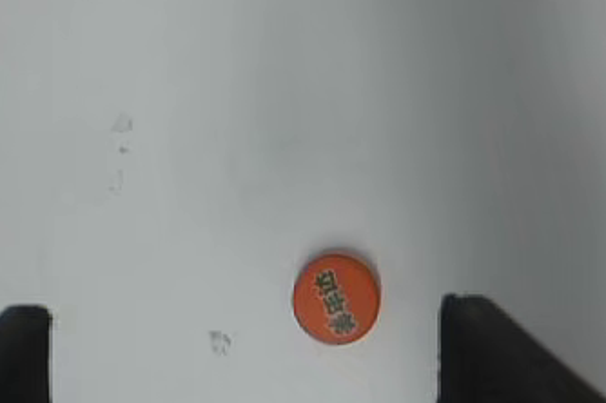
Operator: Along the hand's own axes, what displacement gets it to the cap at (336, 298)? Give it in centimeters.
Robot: 3 right, 8 down, 15 forward
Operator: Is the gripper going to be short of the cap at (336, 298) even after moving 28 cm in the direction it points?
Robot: nope
